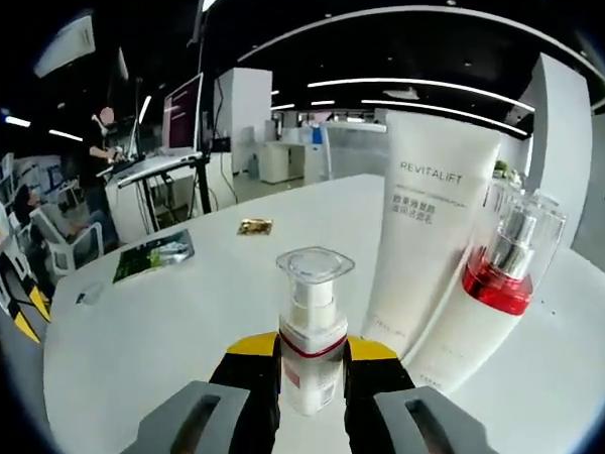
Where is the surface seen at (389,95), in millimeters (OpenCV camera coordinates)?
(2056, -3242, 4158)

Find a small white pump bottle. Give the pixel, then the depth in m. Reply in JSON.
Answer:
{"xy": [312, 335], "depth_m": 0.083}

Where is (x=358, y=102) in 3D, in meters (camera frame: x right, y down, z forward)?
(1.382, -3.215, 4.666)

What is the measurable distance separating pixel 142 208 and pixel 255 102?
3526 mm

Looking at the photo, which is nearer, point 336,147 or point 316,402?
point 316,402

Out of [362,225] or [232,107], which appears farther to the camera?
[232,107]

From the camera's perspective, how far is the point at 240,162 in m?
4.095

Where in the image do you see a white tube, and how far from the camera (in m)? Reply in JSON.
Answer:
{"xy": [427, 228], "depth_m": 0.088}

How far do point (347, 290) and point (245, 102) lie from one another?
449.6 cm

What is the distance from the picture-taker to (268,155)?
3437mm

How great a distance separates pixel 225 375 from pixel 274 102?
5765mm

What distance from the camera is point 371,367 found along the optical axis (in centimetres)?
6.9

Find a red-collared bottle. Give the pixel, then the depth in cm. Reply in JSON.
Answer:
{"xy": [485, 300], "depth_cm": 6.0}

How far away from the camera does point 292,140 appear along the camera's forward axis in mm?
3069

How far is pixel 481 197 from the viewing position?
6.7 cm

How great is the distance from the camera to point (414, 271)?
0.315 ft

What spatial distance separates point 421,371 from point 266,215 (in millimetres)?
407

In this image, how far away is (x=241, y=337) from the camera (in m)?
0.178

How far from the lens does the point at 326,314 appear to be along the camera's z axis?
84 millimetres

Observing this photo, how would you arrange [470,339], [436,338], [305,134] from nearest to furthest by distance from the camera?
[470,339] < [436,338] < [305,134]
